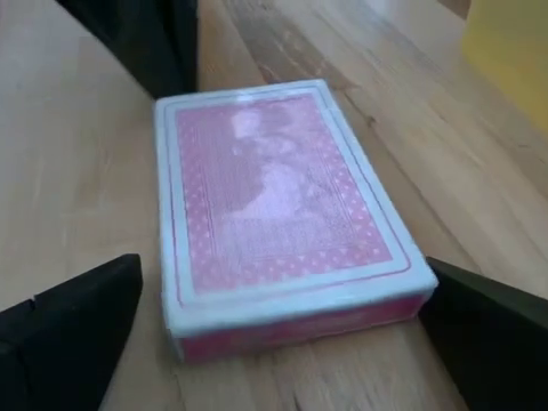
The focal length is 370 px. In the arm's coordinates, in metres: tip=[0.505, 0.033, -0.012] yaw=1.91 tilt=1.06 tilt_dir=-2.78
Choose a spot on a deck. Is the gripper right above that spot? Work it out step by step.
Deck: pixel (277, 217)
Going straight down, the gripper lands at: (279, 269)
Error right in the image ≈ 0.000 m
Error up in the image ≈ 0.006 m
Image right, in the arm's axes = (cos(yaw), sin(yaw)) = (cos(1.91), sin(1.91)) = (-0.333, 0.943)
Image up, in the arm's axes = (-sin(yaw), cos(yaw)) = (-0.943, -0.333)
Move = error right · image right + error up · image up = 0.000 · (-0.333, 0.943) + 0.006 · (-0.943, -0.333) = (-0.006, -0.002) m
Target = tip + move = (0.505, 0.033) + (-0.006, -0.002) = (0.499, 0.031) m
Distance to move = √((-0.006)² + (-0.002)²) = 0.006 m
Lined up (within 0.02 m)? 0.006 < 0.02, so yes
